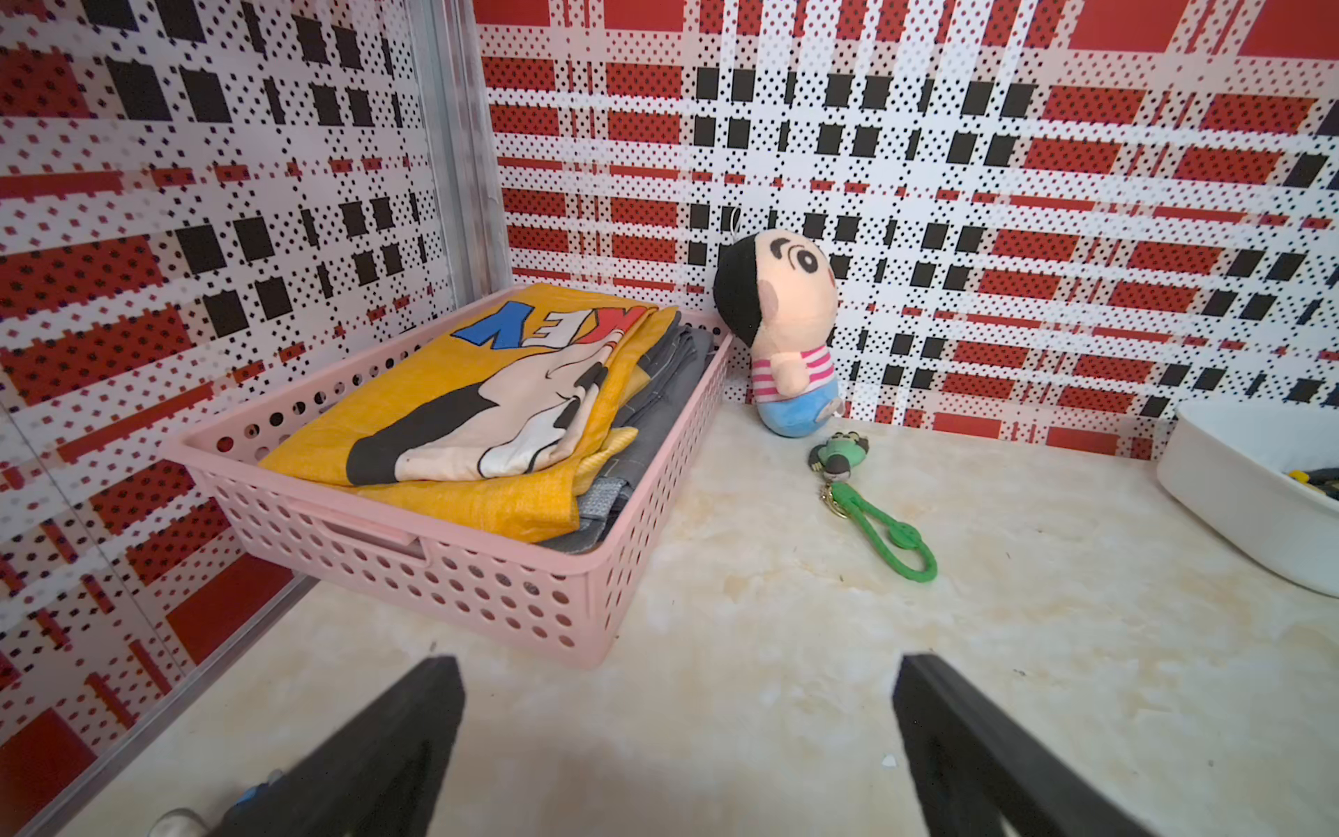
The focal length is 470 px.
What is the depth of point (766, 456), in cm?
42.2
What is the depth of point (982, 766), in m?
0.07
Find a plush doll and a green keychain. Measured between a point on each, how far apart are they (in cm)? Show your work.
Plush doll: at (774, 274), depth ≈ 37.0 cm
Green keychain: at (834, 457), depth ≈ 39.0 cm
Gap in the image plane ≈ 14.7 cm
Depth gap = 39.0 − 37.0 = 2.0 cm
Distance = √(gap in the image plane² + depth gap²) = √(14.7² + 2.0²) = 14.8 cm
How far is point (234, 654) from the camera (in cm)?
29.6
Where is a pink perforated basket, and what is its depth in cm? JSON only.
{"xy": [541, 600], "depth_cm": 21.7}
